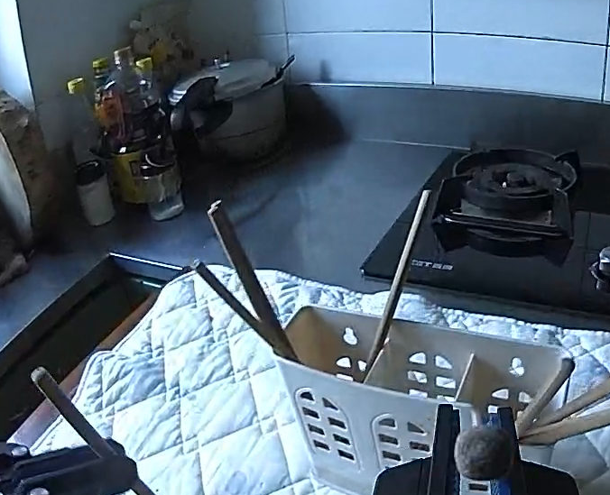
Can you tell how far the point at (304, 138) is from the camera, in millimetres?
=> 1186 millimetres.
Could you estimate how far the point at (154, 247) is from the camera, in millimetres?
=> The depth is 888 millimetres.
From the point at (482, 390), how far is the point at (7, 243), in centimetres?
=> Straight line: 91.1 centimetres.
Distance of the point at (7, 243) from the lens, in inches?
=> Its depth is about 37.2 inches.
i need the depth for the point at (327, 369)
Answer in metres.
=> 0.428 metres or so.
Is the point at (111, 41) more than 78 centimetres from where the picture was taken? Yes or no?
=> yes
